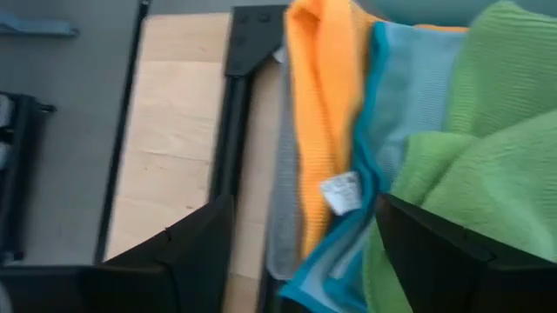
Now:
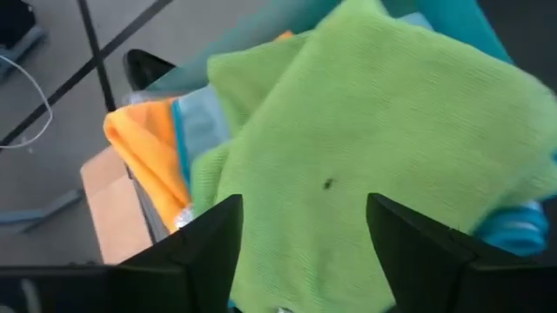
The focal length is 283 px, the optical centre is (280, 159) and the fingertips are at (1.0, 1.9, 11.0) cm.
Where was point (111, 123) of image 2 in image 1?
[317, 6]
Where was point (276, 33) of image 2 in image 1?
out of view
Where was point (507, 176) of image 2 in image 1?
out of view
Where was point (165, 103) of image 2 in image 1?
[365, 18]
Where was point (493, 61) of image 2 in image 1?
out of view
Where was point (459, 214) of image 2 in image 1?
out of view
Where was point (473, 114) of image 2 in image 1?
out of view
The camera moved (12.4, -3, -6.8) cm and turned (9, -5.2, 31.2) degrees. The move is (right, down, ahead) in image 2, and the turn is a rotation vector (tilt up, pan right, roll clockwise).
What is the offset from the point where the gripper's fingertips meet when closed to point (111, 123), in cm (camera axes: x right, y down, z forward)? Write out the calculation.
In image 1: (317, 6)
Lens distortion: small
Without the rotation = (317, 6) rotated by (-9, 5.2, -31.2) degrees = (271, 53)
Disparity in x = 271 - 111 = 160 px
Pixels from centre = 271 - 280 = -9 px
Depth = (focal length * move right - pixels from centre * move ahead) / disparity = (283 * 12.4 - (-9) * (-6.8)) / 160 = (3509.2 - 61.2) / 160 = 3448 / 160 = 21.6 cm
Right of the camera ≈ -13.1 cm
Down from the camera ≈ -2.7 cm
Offset = (right, down, depth) - fingertips = (-13.1, -2.7, 21.6) - (1.0, 1.9, 11.0) = (-14.1, -4.6, 10.6) cm
Would the fingertips close on that exact spot? no
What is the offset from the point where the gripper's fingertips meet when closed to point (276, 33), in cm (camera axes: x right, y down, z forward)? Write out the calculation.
In image 1: out of view, so can't triangulate
Depth ≈ 21.4 cm
Right of the camera = (x - centre x) * depth / focal length = (276 - 280) * 21.4 / 283 = -0.3 cm
Down from the camera = (y - centre y) * depth / focal length = (33 - 159) * 21.4 / 283 = -9.5 cm
Offset = (right, down, depth) - fingertips = (-0.3, -9.5, 21.4) - (1.0, 1.9, 11.0) = (-1.3, -11.4, 10.4) cm
Would the fingertips close on that exact spot? no
